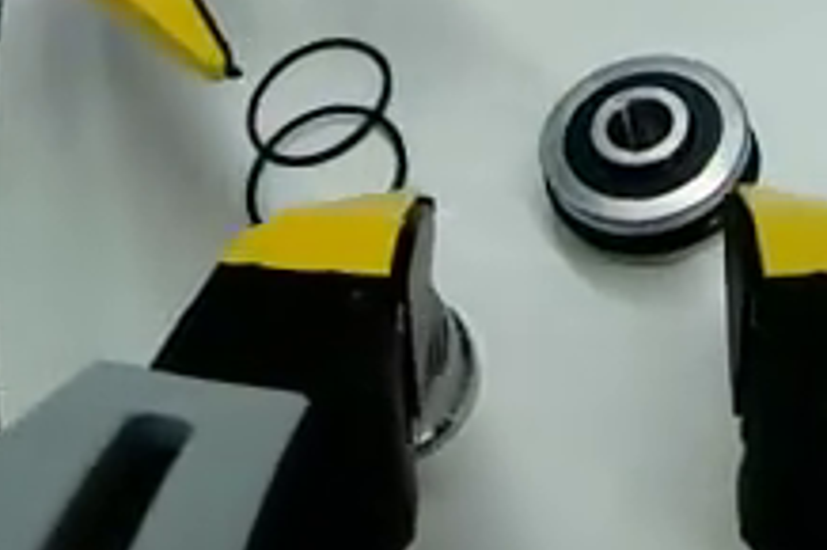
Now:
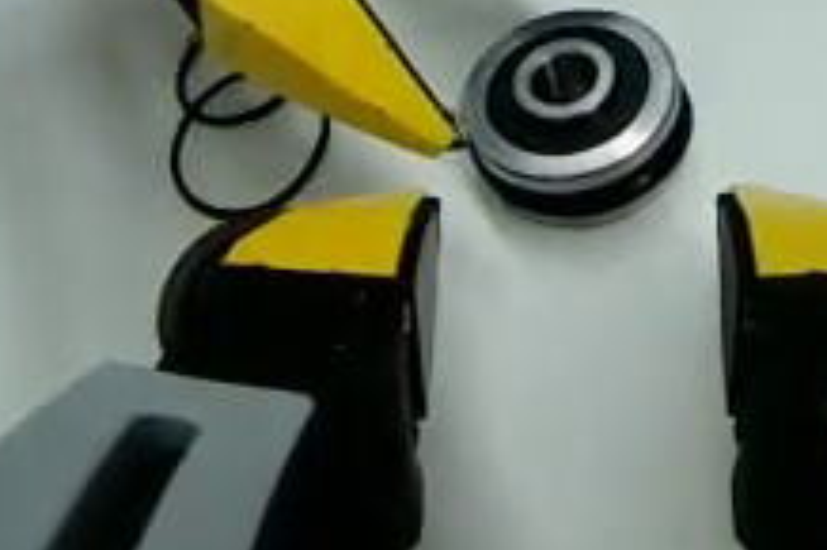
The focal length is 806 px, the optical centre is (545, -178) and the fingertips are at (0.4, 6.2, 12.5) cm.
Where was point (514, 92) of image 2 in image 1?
[590, 138]
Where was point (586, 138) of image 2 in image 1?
[660, 183]
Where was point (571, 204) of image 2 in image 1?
[642, 244]
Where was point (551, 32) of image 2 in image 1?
[626, 78]
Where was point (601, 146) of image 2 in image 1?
[674, 191]
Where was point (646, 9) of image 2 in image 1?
[709, 50]
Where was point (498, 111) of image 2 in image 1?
[575, 155]
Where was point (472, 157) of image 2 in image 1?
[550, 198]
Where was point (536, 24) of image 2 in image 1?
[611, 70]
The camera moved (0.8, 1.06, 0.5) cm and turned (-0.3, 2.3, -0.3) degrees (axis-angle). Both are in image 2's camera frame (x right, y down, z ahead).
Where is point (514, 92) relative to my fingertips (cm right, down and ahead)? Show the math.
Same point in image 1: (590, 138)
Lens distortion: too large to triangulate
Estimated depth ~ 14.8 cm
Right of the camera ~ -0.6 cm
Down from the camera ~ 5.2 cm
Offset = (right, down, depth) - fingertips = (-0.6, 5.2, 14.8) - (0.4, 6.2, 12.5) = (-1.0, -1.0, 2.3) cm
Between the fingers? no
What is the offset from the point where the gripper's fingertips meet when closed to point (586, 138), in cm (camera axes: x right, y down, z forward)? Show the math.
Same point in image 1: (660, 183)
Lens distortion: too large to triangulate
Estimated depth ~ 13.6 cm
Right of the camera ~ 0.7 cm
Down from the camera ~ 5.6 cm
Offset = (right, down, depth) - fingertips = (0.7, 5.6, 13.6) - (0.4, 6.2, 12.5) = (0.3, -0.6, 1.1) cm
Between the fingers? maybe
